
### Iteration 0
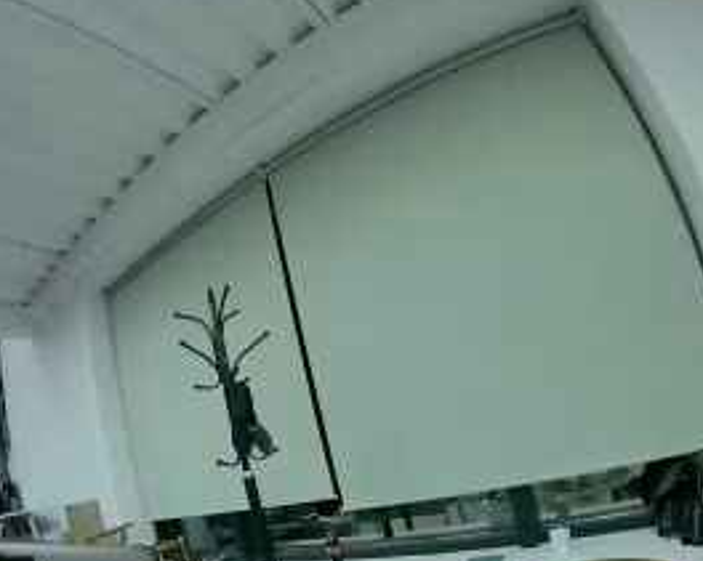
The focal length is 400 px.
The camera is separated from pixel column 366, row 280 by 6.3 feet.
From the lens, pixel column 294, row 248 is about 7.1 feet away.

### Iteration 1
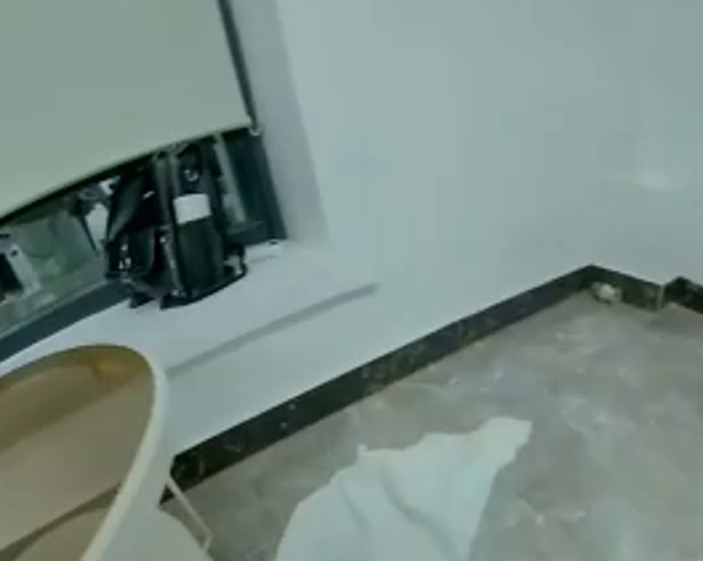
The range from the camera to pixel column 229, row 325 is 2.6 feet.
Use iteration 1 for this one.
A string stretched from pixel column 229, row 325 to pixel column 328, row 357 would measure 0.8 feet.
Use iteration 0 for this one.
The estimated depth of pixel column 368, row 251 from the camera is 6.3 feet.
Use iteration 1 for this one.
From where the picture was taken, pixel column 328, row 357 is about 3.0 feet away.
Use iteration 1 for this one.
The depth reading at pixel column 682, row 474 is 1.9 feet.
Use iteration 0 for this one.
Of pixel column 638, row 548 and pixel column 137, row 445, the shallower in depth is pixel column 638, row 548.
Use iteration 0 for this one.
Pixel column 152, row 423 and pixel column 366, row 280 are 6.1 feet apart.
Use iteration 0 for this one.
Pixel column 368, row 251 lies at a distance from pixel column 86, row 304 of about 7.8 feet.
